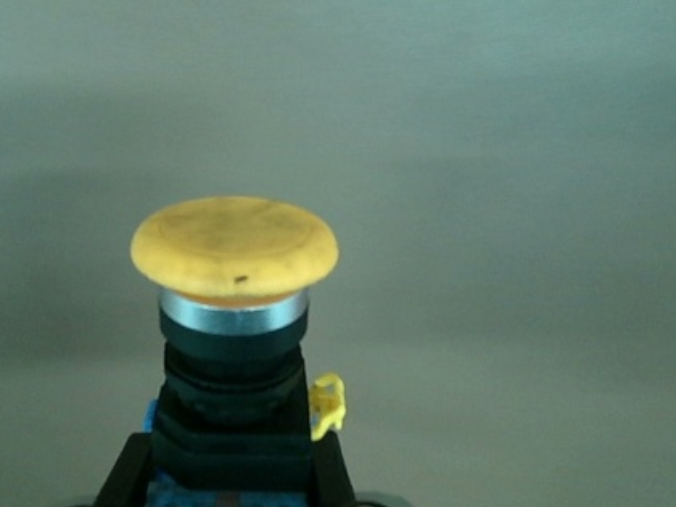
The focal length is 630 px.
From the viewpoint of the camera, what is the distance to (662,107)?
0.29 metres

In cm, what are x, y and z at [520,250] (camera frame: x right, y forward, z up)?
(8.4, 30.0, 0.2)

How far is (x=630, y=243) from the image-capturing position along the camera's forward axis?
308 millimetres

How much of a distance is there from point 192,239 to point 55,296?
18.3 centimetres

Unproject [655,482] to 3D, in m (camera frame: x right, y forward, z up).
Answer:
(0.169, 0.354, -0.122)

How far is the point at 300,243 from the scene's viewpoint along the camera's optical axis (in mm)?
118

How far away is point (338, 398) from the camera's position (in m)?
0.15

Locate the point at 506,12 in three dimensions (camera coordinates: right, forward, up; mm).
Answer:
(70, 266, 102)

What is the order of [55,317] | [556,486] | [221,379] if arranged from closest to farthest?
[221,379] → [55,317] → [556,486]

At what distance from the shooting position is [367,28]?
0.847 feet

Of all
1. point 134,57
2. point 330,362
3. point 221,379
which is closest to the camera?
point 221,379

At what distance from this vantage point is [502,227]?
11.62 inches

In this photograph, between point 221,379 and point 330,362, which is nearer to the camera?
point 221,379

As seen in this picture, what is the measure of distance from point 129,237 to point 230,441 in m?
0.17

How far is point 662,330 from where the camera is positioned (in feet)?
1.07

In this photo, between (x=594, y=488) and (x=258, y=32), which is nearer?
(x=258, y=32)

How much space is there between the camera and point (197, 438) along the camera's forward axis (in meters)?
0.12

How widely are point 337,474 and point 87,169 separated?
17.9 cm

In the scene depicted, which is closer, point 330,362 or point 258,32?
point 258,32

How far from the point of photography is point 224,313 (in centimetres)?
11.3

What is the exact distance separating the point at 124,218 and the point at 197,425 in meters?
0.16

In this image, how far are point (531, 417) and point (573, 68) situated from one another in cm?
17.1

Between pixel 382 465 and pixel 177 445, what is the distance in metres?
0.22
